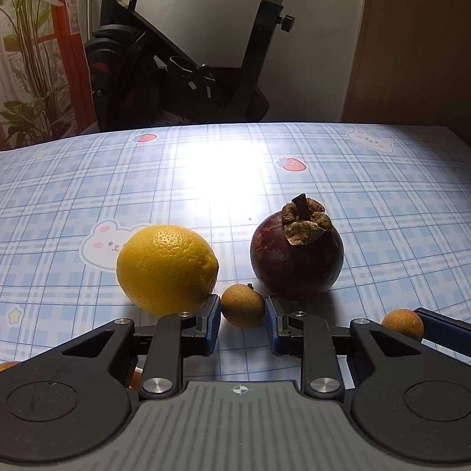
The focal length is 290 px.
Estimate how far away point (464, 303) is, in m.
0.178
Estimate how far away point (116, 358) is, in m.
0.073
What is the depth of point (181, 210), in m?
0.238
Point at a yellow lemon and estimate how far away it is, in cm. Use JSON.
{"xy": [167, 267], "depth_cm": 14.3}
